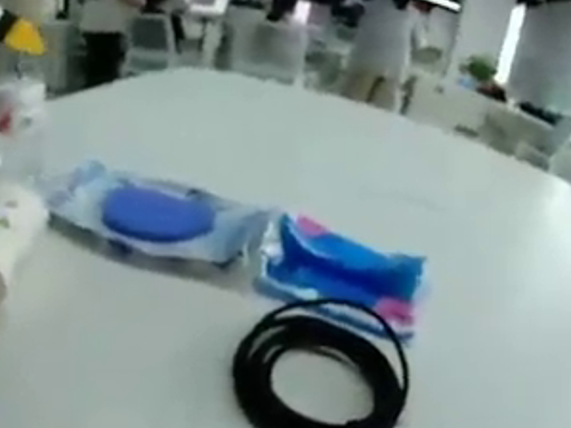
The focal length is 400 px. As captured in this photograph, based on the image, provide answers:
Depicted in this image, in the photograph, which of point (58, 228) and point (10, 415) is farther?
point (58, 228)

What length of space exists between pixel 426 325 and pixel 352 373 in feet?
0.308

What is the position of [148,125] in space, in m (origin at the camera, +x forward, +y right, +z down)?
(0.605, -0.214, -0.146)

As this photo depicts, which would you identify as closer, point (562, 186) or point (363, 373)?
point (363, 373)

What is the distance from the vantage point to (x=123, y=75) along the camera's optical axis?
2.780 meters

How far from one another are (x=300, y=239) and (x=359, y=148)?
0.395m

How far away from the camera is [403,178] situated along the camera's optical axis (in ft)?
1.940

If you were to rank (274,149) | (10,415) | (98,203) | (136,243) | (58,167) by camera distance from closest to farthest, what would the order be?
(10,415)
(136,243)
(98,203)
(58,167)
(274,149)

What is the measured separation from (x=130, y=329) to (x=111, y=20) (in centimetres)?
318.9

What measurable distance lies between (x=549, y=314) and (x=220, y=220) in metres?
0.352

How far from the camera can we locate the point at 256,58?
259.1cm

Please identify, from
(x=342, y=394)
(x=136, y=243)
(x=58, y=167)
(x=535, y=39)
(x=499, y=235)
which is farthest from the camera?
(x=535, y=39)

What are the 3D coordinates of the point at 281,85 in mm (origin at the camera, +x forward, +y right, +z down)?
(1098, -6, -364)

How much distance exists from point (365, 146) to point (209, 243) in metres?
0.447

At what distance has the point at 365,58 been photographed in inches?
104.84

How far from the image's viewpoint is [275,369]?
23.6 centimetres

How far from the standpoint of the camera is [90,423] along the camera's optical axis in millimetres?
174

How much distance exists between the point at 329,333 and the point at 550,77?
574.0cm

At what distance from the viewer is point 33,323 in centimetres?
22.4

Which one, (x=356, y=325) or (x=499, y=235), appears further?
(x=499, y=235)

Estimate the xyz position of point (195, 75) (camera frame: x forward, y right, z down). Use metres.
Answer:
(1.045, -0.237, -0.386)

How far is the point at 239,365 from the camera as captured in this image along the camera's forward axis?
8.86 inches

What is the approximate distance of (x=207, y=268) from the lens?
0.312 m
